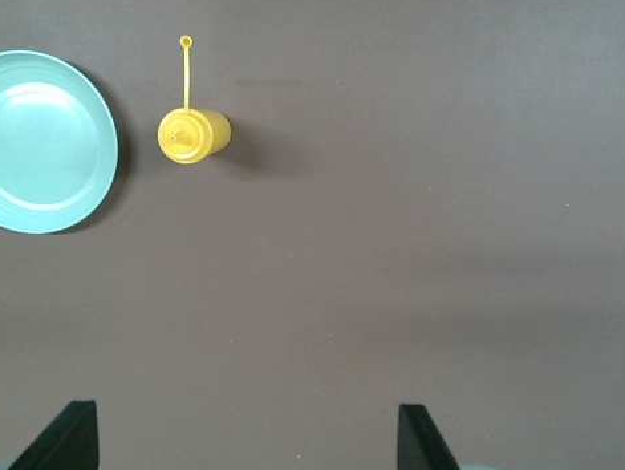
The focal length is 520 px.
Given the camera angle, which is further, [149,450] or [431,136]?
[149,450]

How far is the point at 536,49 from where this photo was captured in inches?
22.21

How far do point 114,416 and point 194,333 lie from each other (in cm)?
15.5

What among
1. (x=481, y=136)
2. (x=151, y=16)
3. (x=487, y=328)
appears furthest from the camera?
(x=487, y=328)

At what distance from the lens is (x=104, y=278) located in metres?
0.60

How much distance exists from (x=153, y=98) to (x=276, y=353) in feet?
1.09

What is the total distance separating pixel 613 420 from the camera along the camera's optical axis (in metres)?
0.66

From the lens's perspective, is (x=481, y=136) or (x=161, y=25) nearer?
(x=161, y=25)

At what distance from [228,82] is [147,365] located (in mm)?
355

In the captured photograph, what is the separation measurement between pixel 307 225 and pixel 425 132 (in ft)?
0.55

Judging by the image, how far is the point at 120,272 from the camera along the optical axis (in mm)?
602

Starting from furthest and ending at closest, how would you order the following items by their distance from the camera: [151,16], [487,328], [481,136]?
[487,328] → [481,136] → [151,16]

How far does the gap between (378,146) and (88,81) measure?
32.3 cm

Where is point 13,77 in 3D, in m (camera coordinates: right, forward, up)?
(-0.328, 0.541, 0.173)

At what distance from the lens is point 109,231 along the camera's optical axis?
0.59 m

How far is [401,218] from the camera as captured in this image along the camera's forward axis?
597mm

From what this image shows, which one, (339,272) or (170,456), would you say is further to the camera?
(170,456)

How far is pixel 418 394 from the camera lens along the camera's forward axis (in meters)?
0.65

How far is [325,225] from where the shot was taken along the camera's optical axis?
0.60 m

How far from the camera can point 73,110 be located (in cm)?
55.4

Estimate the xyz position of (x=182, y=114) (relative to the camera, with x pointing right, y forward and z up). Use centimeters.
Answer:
(-11.0, 42.8, 10.2)

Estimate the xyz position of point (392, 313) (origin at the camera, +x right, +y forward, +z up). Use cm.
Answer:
(9.5, 62.2, -9.4)

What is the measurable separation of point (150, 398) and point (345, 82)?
449mm
